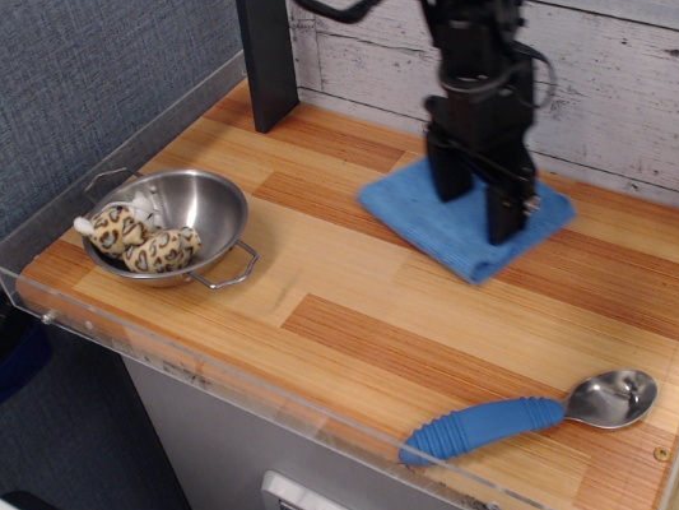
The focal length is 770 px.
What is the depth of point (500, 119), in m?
0.451
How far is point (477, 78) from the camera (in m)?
0.425
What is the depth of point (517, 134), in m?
0.459
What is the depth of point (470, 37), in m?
0.409
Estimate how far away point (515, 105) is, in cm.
45.2
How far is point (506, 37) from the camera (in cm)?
41.5
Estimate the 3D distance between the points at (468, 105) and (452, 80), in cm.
1.7
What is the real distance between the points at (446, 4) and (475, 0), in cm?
1.6
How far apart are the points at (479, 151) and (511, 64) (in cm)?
5.2
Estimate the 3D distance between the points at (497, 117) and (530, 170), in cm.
4.0
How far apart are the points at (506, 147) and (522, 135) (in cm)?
1.4
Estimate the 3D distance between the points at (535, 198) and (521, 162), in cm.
2.5
